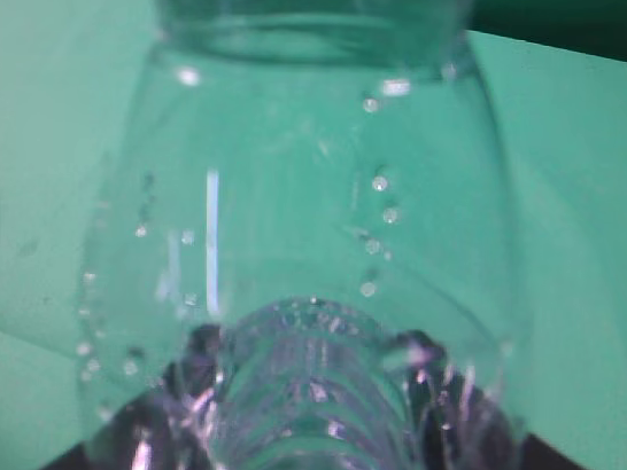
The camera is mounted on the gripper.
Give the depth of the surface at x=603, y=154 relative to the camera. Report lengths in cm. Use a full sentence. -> The surface at x=603, y=154 sits 35.7 cm from the camera.
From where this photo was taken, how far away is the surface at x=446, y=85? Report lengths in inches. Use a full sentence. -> In this image, the depth of the surface at x=446, y=85 is roughly 15.7 in.
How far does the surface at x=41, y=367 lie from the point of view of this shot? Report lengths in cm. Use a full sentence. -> The surface at x=41, y=367 appears at a camera distance of 27.2 cm.
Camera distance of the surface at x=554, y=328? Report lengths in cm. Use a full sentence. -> Along the camera's viewing axis, the surface at x=554, y=328 is 28.3 cm out.
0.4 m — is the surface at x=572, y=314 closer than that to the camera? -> yes
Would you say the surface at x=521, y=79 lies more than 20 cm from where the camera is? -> yes
